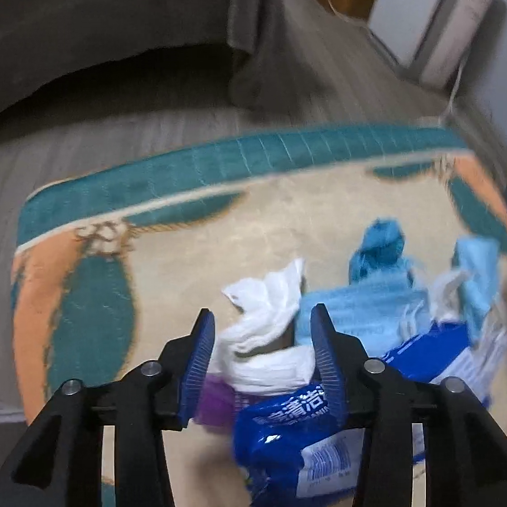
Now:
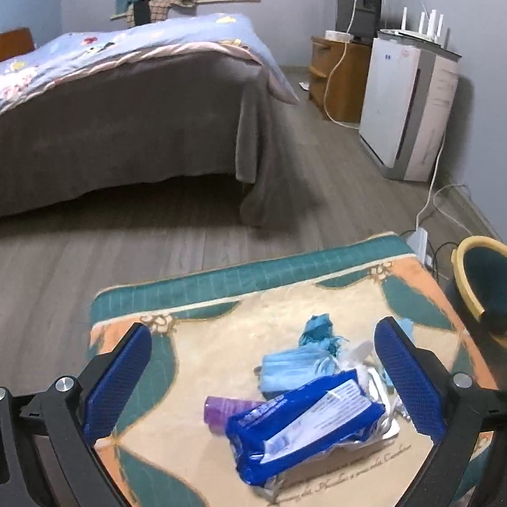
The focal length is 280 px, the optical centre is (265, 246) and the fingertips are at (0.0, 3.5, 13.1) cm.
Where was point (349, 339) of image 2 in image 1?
[422, 264]
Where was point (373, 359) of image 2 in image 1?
[450, 298]
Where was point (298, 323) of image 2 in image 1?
[345, 232]
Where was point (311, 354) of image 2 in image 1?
[391, 295]
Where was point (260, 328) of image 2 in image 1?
[282, 239]
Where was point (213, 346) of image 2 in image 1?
[199, 274]
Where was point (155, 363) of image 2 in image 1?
[100, 312]
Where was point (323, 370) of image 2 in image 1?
[414, 325]
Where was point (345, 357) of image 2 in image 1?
[433, 298]
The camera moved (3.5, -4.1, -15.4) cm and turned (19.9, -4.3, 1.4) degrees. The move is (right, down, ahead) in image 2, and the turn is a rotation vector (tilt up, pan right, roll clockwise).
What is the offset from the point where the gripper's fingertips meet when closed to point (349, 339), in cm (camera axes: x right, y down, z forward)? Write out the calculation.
Same point in image 1: (422, 264)
Lens distortion: noticeable, but triangulation still works here
Without the rotation = (422, 264) rotated by (-19.9, 4.3, -1.4) degrees = (469, 367)
Shift in x = 469 - 349 = 120 px
Pixels from centre = 469 - 265 = 204 px
Depth = (focal length × move right - pixels from centre × move ahead) / shift = (280 × 3.5 - 204 × (-15.4)) / 120 = (980 - (-3141.6)) / 120 = 4121.6 / 120 = 34.3 cm
Right of the camera ≈ 11.1 cm
Down from the camera ≈ 12.3 cm
Offset = (right, down, depth) - fingertips = (11.1, 12.3, 34.3) - (0.0, 3.5, 13.1) = (11.1, 8.8, 21.2) cm
Would the fingertips close on that exact spot? no
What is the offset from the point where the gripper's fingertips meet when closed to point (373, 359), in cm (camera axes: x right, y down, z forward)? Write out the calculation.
Same point in image 1: (450, 298)
Lens distortion: too large to triangulate
Estimated depth ≈ 31.4 cm
Right of the camera ≈ 13.7 cm
Down from the camera ≈ 14.3 cm
Offset = (right, down, depth) - fingertips = (13.7, 14.3, 31.4) - (0.0, 3.5, 13.1) = (13.7, 10.8, 18.3) cm
Would the fingertips close on that exact spot? no
